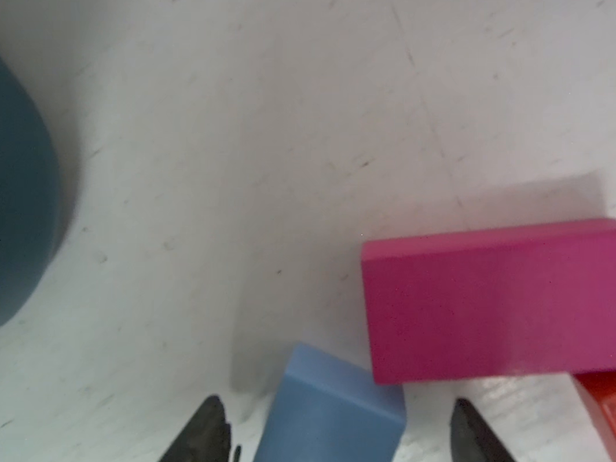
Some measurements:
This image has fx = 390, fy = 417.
[request] Depth of the point at (210, 182) minus depth of the pink block at (504, 300) (millimetres)? Roughly is fine. Number only.
[reply] 22
[request] What distance is the point at (90, 79) from the camera at (millimetres)? Roughly is fine. Number only.
[reply] 103
[request] Depth to the point at (239, 102), please. I need it in millimetres. Roughly is fine. Number only.
[reply] 98
[request] Which one's further back, the point at (414, 318) or the point at (59, 140)?
[reply] point at (59, 140)
[request] Tell me how much more distant the point at (24, 409) is than the point at (490, 244). I need it in millimetres. Roughly is fine. Number only.
[reply] 44
[request] Based on this photo, what's the distance between the point at (90, 79) and the pink block at (504, 300) (millimetres)? Roughly is fine. Number only.
[reply] 112
